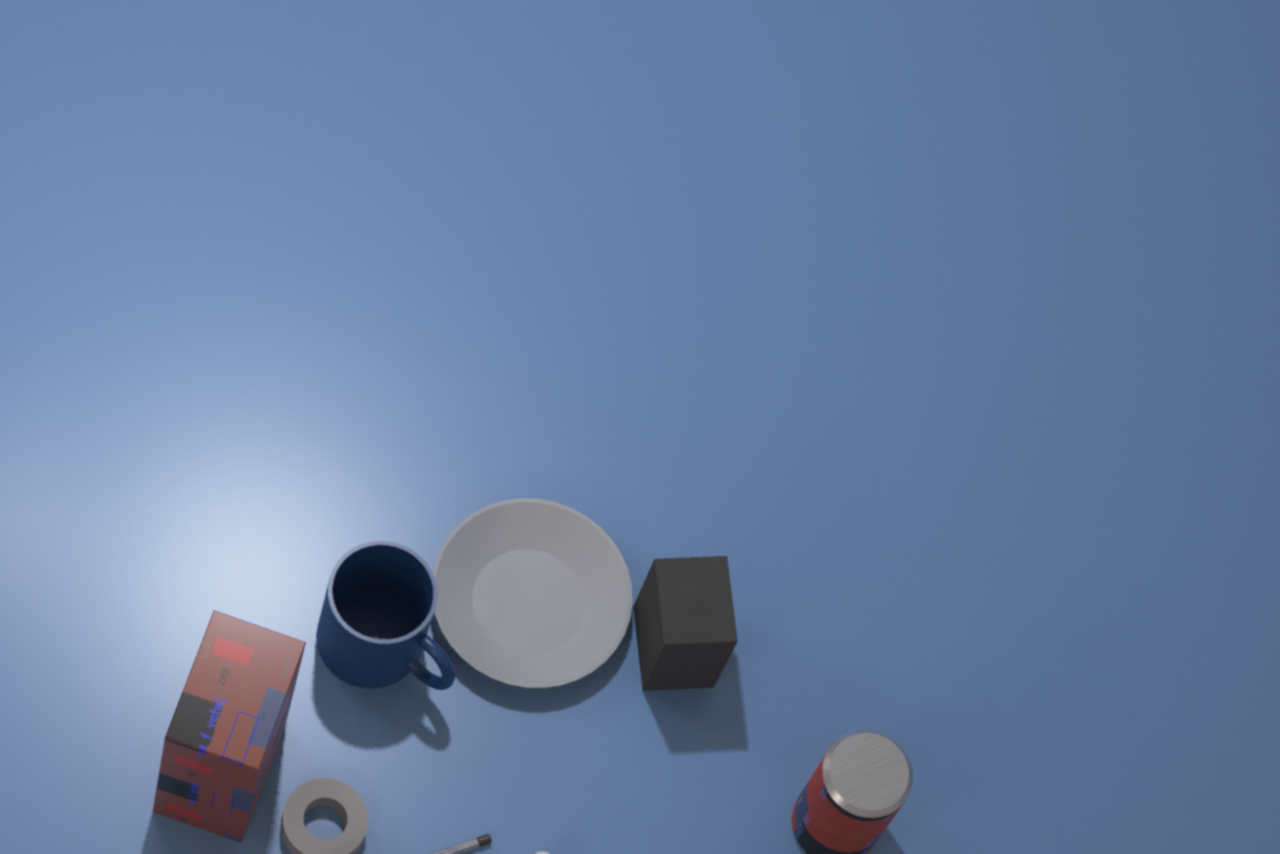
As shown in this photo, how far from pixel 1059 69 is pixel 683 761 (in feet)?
2.252

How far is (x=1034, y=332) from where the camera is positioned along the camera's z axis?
3166 millimetres

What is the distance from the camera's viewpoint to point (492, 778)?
2944 mm

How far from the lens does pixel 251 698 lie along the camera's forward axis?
2.764 meters

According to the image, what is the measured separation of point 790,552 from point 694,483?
0.090 metres

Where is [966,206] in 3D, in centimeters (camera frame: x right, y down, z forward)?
(26.0, -17.6, 320.2)

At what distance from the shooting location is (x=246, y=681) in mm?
2768

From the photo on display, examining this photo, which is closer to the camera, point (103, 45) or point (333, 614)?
point (333, 614)

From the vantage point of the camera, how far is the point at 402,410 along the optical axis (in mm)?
3051

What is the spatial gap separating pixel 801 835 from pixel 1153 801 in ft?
0.916

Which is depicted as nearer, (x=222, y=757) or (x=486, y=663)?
(x=222, y=757)

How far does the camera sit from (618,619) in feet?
9.806

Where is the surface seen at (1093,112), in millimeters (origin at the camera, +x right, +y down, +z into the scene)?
(367, -255, 3256)

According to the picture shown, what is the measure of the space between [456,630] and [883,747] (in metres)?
0.333

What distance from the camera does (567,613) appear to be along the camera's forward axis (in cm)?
300.2

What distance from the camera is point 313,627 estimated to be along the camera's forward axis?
2.969m
